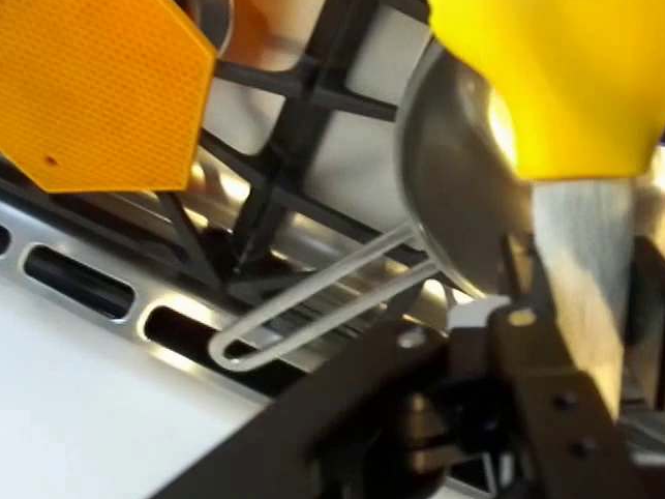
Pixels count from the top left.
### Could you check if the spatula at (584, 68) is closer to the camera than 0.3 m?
yes

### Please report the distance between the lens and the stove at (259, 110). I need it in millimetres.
approximately 447 mm

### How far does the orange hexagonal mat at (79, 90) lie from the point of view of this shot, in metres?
approximately 0.439 m

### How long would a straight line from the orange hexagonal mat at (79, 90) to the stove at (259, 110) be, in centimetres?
approximately 9.8 cm

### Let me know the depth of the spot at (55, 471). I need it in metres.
approximately 0.496 m

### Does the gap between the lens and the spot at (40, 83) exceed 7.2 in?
yes

